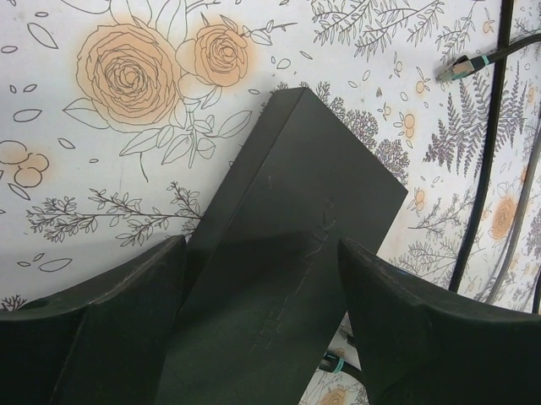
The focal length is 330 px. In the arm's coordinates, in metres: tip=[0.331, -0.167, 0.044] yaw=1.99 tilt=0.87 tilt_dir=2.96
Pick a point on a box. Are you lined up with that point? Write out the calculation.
Box: at (287, 245)
Spot straight below the gripper: (260, 245)
Gap right in the image ~ 0.013 m
Gap up in the image ~ -0.001 m
Image right, in the arm's axes = (cos(yaw), sin(yaw)) = (cos(1.99), sin(1.99)) = (-0.407, 0.913)
Image up, in the arm's axes = (-sin(yaw), cos(yaw)) = (-0.913, -0.407)
Move = gap right * image right + gap up * image up = 0.013 * (-0.407, 0.913) + (-0.001) * (-0.913, -0.407) = (-0.004, 0.012) m
Target = tip + move = (0.331, -0.167) + (-0.004, 0.012) = (0.327, -0.155) m
Length of the move = sqrt((-0.004)**2 + 0.012**2) = 0.013 m
Lined up (within 0.02 m)? 0.013 < 0.02, so yes
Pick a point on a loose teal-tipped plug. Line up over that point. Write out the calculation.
Loose teal-tipped plug: at (456, 67)
Spot straight below the gripper: (260, 245)
Gap right in the image ~ 0.162 m
Gap up in the image ~ 0.095 m
Image right, in the arm's axes = (cos(yaw), sin(yaw)) = (cos(1.99), sin(1.99)) = (-0.407, 0.913)
Image up, in the arm's axes = (-sin(yaw), cos(yaw)) = (-0.913, -0.407)
Move = gap right * image right + gap up * image up = 0.162 * (-0.407, 0.913) + 0.095 * (-0.913, -0.407) = (-0.153, 0.109) m
Target = tip + move = (0.331, -0.167) + (-0.153, 0.109) = (0.178, -0.058) m
Length of the move = sqrt((-0.153)**2 + 0.109**2) = 0.188 m
Lined up already (within 0.02 m)? 0.188 >= 0.02, so no
